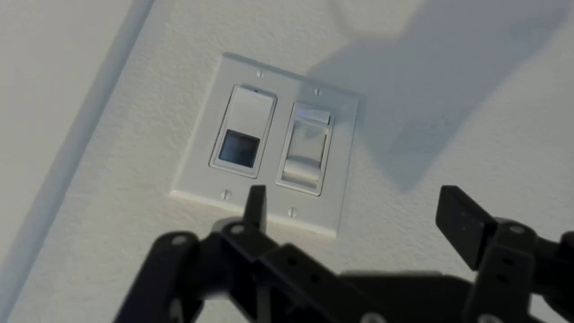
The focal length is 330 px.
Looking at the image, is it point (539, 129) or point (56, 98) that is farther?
point (539, 129)

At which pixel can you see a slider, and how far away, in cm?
[308, 143], 24.2 cm

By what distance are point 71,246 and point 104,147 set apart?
0.062 m

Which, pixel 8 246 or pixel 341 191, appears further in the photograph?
pixel 341 191

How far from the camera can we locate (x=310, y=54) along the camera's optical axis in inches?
10.87

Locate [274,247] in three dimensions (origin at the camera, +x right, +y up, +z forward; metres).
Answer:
(-0.005, -0.026, 0.099)

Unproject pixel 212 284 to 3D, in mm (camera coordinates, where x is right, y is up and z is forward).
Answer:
(-27, -43, 114)

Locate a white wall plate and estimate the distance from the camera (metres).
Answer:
[278, 130], 0.239 metres

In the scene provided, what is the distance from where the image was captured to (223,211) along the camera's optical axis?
216 millimetres

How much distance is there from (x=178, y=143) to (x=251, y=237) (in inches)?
5.31

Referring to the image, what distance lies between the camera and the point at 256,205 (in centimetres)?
13.6

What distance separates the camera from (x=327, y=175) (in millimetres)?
238

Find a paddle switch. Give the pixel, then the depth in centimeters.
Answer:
(249, 110), 24.0 centimeters

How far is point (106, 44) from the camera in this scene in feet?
0.757

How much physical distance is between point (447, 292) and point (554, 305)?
58mm

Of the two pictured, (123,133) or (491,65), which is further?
(491,65)

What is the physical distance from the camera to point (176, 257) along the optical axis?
3.91 inches

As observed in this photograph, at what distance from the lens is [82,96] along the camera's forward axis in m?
0.215

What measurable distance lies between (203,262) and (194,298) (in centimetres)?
1.3

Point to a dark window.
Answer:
(239, 149)

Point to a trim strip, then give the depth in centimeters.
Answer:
(82, 121), 21.2 centimeters

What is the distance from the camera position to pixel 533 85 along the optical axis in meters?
0.329
